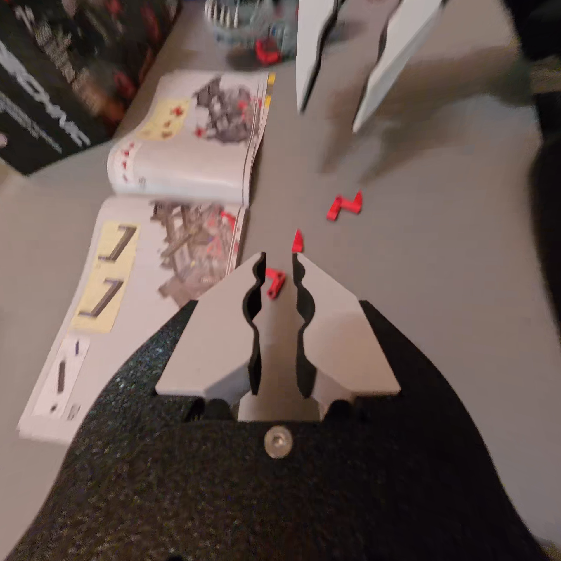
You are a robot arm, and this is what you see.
**Question:** Can you tell how far the spot at pixel (x=130, y=304) is from the camera?
(A) 4.3 in
(B) 7.3 in
**Answer:** B

**Question:** Relative to the camera, is the spot at pixel (x=121, y=27) nearer than the spot at pixel (x=450, y=553)?
(A) No
(B) Yes
**Answer:** A

**Question:** Estimate how far the spot at pixel (x=121, y=27) lies from the spot at pixel (x=450, y=553) in the physical scene.
(A) 25.8 in
(B) 10.4 in
(C) 16.4 in
**Answer:** C

**Question:** I need to know which of the spot at pixel (x=231, y=33) and the spot at pixel (x=401, y=276) is farther from the camera.
(A) the spot at pixel (x=231, y=33)
(B) the spot at pixel (x=401, y=276)
**Answer:** A

**Question:** Along the viewing direction, how far away is the spot at pixel (x=69, y=413)?
(A) 6.4 in
(B) 11.0 in
**Answer:** A

**Question:** what is distance of the spot at pixel (x=143, y=178) to the camera
(A) 17.4 in
(B) 8.3 in
(C) 1.9 in
(D) 3.9 in
**Answer:** B

**Question:** Length of the straight line joining the spot at pixel (x=69, y=413) and the spot at pixel (x=143, y=178)?
(A) 7.5 in
(B) 1.7 in
(C) 15.8 in
(D) 3.6 in
**Answer:** A

